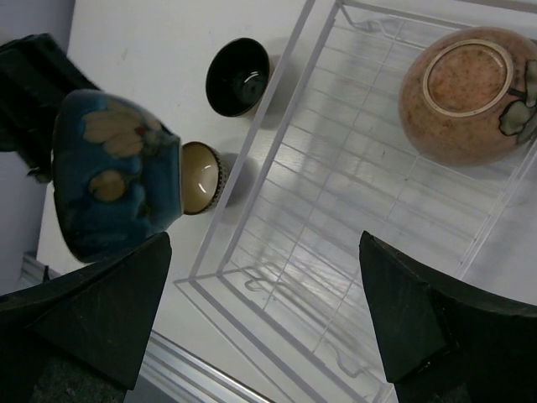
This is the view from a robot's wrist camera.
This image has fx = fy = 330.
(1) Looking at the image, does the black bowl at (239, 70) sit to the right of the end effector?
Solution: No.
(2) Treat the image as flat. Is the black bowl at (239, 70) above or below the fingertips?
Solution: Above.
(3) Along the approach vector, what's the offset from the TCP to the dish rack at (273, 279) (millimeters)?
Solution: 141mm.
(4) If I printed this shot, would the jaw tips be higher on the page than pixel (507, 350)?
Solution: Yes.
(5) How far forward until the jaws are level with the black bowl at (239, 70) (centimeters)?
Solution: 39.5cm.
